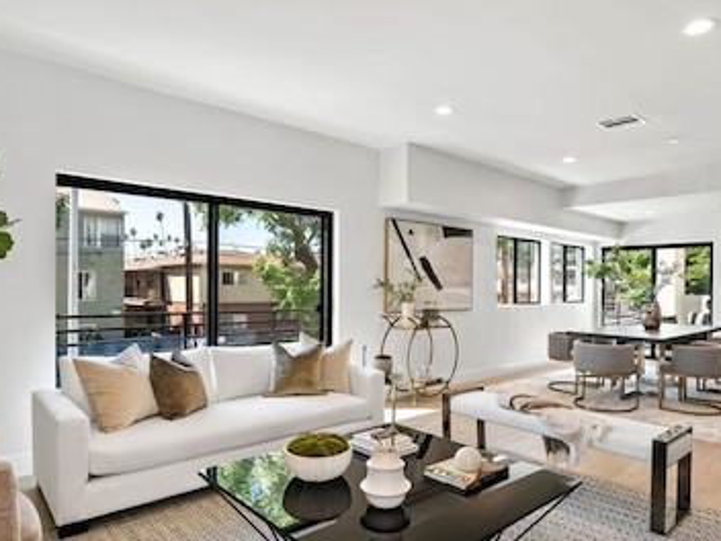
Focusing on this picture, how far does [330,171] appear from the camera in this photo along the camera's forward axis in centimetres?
531

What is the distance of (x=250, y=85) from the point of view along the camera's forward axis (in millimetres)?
3975

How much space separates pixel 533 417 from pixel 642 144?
3585 mm

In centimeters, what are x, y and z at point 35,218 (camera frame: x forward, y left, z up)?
(364, 216, 34)

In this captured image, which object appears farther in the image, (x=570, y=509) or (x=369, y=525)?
(x=570, y=509)

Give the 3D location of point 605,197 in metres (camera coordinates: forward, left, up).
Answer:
(7.16, -3.39, 0.99)

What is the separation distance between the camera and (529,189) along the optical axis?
7.07 m

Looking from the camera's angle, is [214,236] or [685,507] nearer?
[685,507]

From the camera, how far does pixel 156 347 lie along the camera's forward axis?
437cm

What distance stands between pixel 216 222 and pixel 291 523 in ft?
10.3

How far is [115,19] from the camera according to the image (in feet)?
10.1

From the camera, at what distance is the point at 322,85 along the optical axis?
12.9ft

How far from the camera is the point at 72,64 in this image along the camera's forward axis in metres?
3.73

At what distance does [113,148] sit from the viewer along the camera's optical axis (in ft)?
13.0

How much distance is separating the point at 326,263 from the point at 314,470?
330 cm

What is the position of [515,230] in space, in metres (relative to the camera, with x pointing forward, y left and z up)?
(7.66, -2.28, 0.57)

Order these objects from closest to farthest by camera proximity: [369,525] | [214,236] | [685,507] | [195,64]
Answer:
[369,525], [685,507], [195,64], [214,236]

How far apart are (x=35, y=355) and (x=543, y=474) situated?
10.7ft

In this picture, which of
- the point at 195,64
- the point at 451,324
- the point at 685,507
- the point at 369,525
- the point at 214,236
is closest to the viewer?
the point at 369,525

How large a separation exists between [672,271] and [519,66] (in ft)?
23.2

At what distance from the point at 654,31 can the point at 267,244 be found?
11.4 feet

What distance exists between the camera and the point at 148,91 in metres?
4.13
